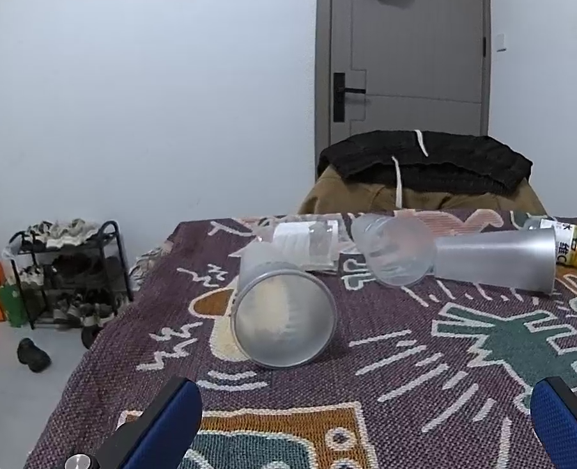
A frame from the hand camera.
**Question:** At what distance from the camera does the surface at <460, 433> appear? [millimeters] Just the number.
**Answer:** 226

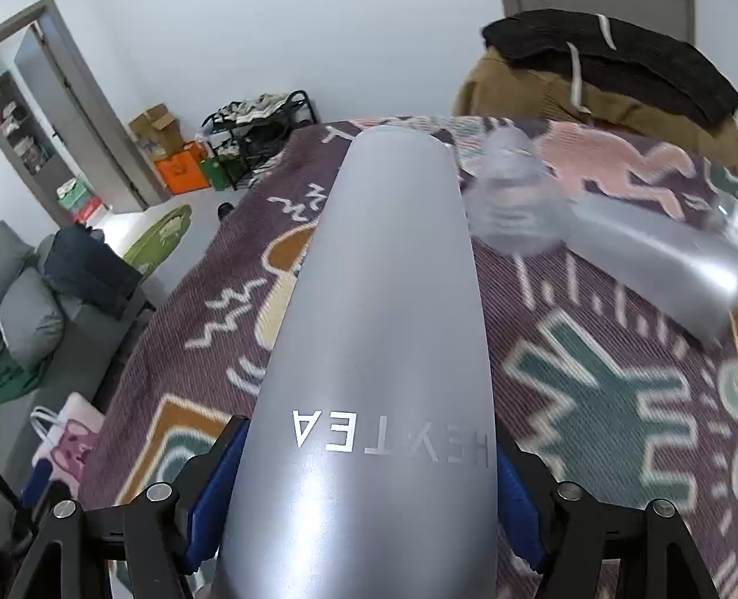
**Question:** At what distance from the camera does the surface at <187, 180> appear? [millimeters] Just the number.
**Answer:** 2254

